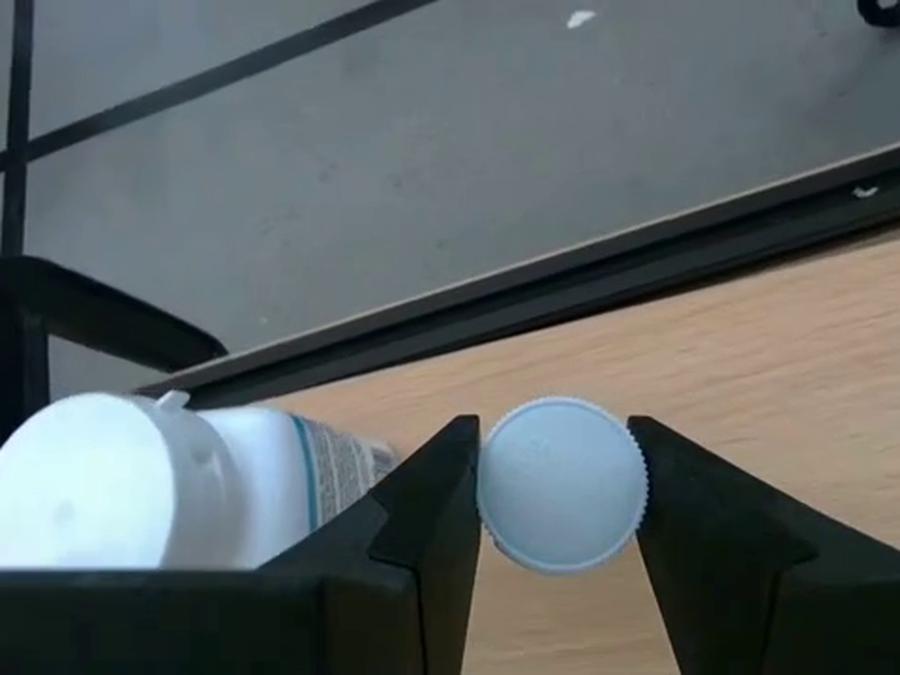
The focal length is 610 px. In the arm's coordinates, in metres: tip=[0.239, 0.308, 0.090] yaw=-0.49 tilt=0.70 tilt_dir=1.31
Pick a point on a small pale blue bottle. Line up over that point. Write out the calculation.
Small pale blue bottle: at (559, 482)
Where the gripper would land: (550, 450)
Gap right in the image ≈ 0.003 m
Gap up in the image ≈ -0.008 m
Image right, in the arm's axes = (cos(yaw), sin(yaw)) = (cos(-0.49), sin(-0.49)) = (0.882, -0.471)
Image up, in the arm's axes = (-sin(yaw), cos(yaw)) = (0.471, 0.882)
Move = gap right * image right + gap up * image up = 0.003 * (0.882, -0.471) + (-0.008) * (0.471, 0.882) = (-0.001, -0.008) m
Target = tip + move = (0.239, 0.308) + (-0.001, -0.008) = (0.238, 0.300) m
Length of the move = sqrt((-0.001)^2 + (-0.008)^2) = 0.008 m
Lined up already (within 0.02 m)? 0.008 < 0.02, so yes
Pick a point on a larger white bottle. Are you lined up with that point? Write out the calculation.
Larger white bottle: at (135, 492)
Where the gripper would land: (550, 450)
Gap right in the image ≈ -0.058 m
Gap up in the image ≈ -0.010 m
Image right, in the arm's axes = (cos(yaw), sin(yaw)) = (cos(-0.49), sin(-0.49)) = (0.882, -0.471)
Image up, in the arm's axes = (-sin(yaw), cos(yaw)) = (0.471, 0.882)
Move = gap right * image right + gap up * image up = -0.058 * (0.882, -0.471) + (-0.010) * (0.471, 0.882) = (-0.056, 0.018) m
Target = tip + move = (0.239, 0.308) + (-0.056, 0.018) = (0.183, 0.326) m
Length of the move = sqrt((-0.056)^2 + 0.018^2) = 0.059 m
Lined up (within 0.02 m)? 0.059 >= 0.02, so no
